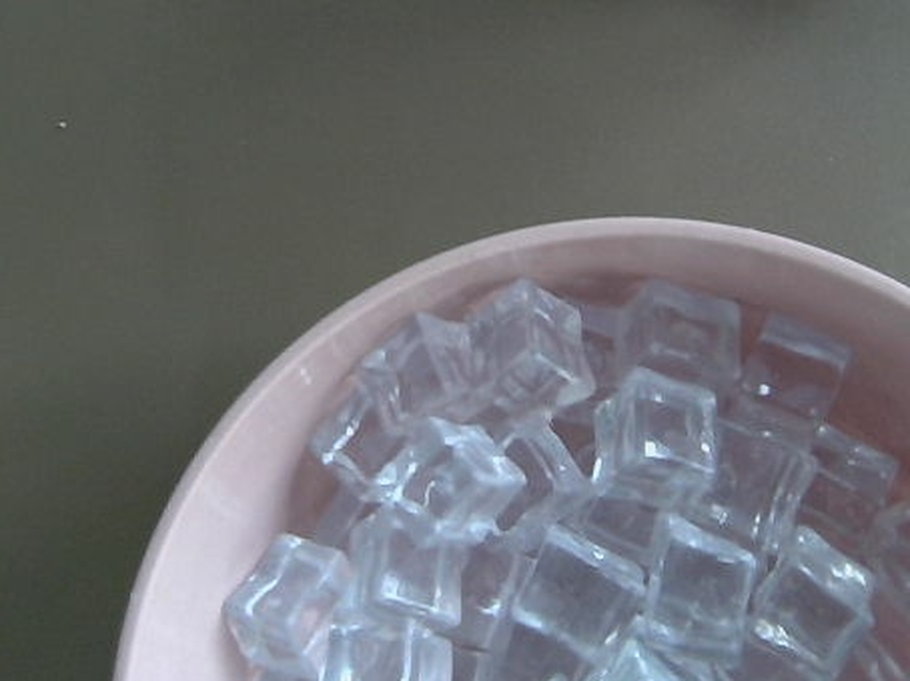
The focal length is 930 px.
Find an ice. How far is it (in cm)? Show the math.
Pixel: (281, 607)
Edges: (238, 589), (329, 618)
Size in pixels = √((329 − 238)² + (618 − 589)²) = 96 px
Physical size ≈ 2.3 cm
Depth = focal length × physical size ÷ size in pixels = 930 × 2.3 ÷ 96 = 22.3 cm
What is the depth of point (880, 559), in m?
0.212
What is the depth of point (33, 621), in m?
0.280
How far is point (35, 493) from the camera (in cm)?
28.3
